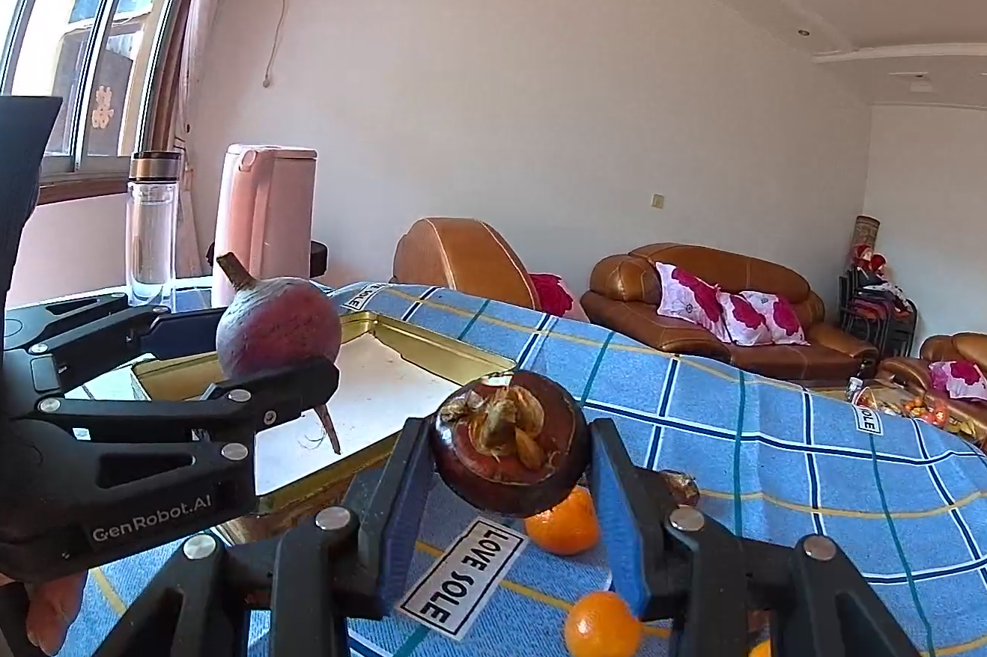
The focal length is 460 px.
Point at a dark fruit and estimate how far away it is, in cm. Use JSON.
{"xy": [510, 436], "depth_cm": 10.4}
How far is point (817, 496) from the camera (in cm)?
30.0
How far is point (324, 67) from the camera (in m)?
2.183
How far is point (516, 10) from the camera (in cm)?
234.3
